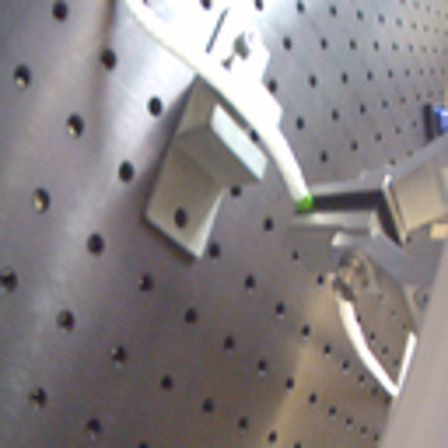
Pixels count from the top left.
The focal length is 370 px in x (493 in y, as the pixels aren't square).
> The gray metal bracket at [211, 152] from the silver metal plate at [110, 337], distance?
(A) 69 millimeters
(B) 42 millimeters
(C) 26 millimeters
A
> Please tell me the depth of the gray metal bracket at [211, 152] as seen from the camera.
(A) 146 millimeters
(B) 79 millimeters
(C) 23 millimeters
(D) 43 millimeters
A
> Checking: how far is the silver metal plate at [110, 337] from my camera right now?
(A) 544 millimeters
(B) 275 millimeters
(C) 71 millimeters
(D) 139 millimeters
D
